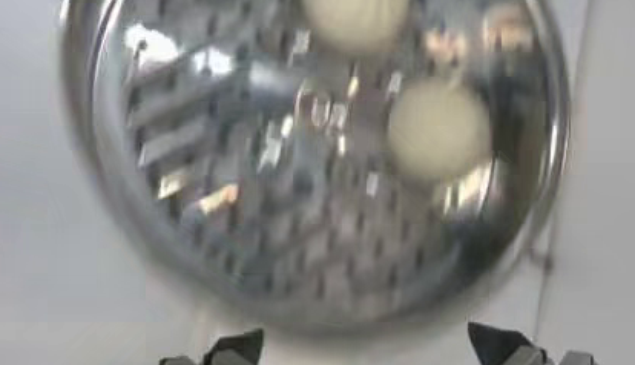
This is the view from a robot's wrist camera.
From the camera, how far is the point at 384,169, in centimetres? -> about 36.3 centimetres
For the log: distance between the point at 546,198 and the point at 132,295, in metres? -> about 0.341 metres
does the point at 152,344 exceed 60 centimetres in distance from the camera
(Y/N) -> N
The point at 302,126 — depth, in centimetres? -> about 34.4 centimetres
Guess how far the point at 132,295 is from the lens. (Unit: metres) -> about 0.441 metres
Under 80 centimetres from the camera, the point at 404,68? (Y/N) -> Y
